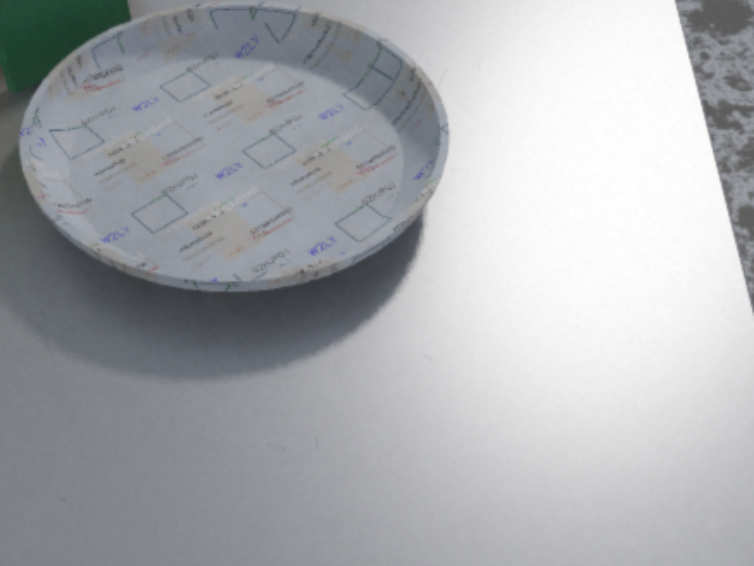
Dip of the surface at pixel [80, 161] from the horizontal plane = 0°
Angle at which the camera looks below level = 47°
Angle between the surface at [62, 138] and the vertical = 56°
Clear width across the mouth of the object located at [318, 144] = 15.7 centimetres
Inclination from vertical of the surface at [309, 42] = 47°
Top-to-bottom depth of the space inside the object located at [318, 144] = 1.6 centimetres
